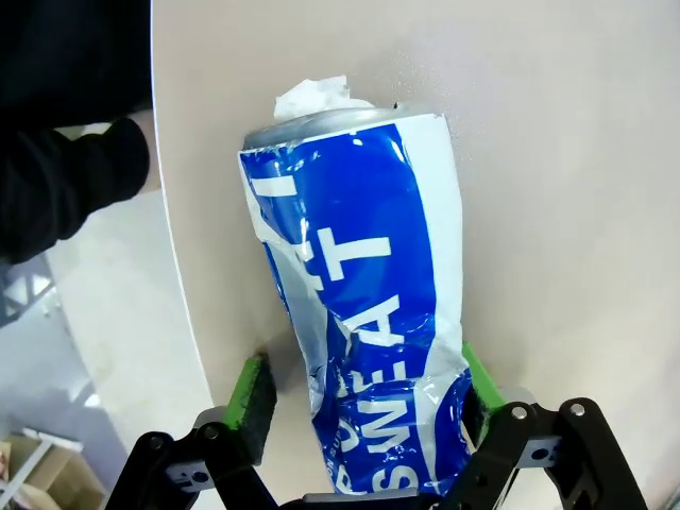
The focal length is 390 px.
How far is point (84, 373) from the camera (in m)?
1.26
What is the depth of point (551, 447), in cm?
8.9
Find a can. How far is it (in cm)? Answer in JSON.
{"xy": [353, 196], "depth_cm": 8.4}
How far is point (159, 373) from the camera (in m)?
1.21
